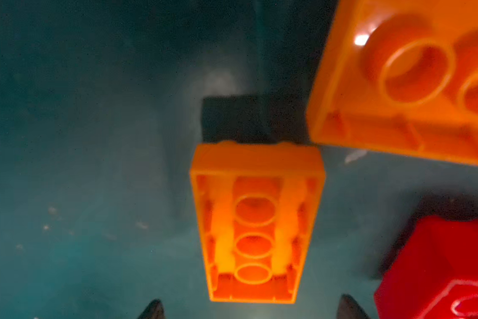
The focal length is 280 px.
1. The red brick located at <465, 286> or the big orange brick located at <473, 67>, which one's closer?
The big orange brick
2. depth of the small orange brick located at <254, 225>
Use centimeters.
~8 centimeters
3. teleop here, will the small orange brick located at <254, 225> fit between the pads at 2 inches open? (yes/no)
Yes
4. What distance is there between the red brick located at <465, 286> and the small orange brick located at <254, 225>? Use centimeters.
~7 centimeters
